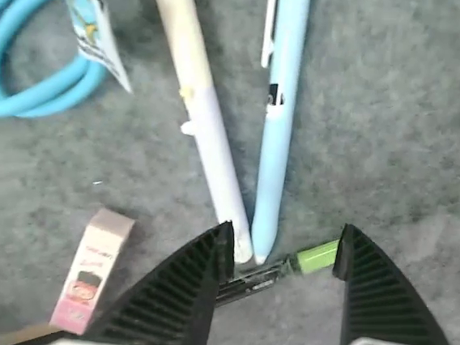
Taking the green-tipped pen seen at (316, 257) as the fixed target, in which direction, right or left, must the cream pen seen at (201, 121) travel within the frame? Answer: Right.
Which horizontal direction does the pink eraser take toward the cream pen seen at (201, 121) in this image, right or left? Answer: Right.
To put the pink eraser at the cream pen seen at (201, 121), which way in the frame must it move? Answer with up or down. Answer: Up.
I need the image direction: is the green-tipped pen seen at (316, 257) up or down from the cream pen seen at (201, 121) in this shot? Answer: Down.
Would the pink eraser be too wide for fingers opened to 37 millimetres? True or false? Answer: False.
